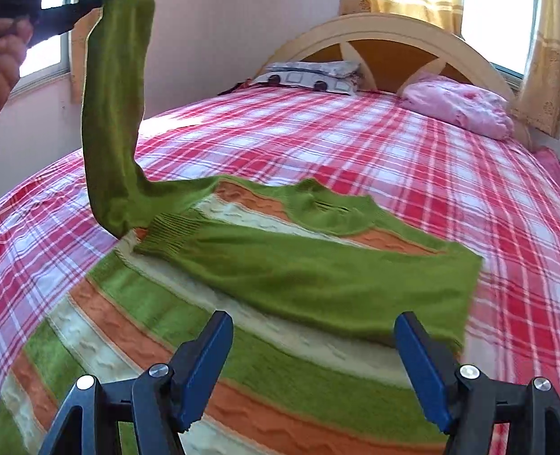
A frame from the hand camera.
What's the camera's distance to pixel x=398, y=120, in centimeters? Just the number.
86.6
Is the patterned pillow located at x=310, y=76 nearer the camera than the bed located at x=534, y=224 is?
no
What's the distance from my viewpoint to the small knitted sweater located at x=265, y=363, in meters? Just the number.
0.186
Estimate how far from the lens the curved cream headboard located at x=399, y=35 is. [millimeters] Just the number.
1211
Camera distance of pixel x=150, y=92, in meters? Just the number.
1.570
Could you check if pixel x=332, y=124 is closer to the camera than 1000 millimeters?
yes
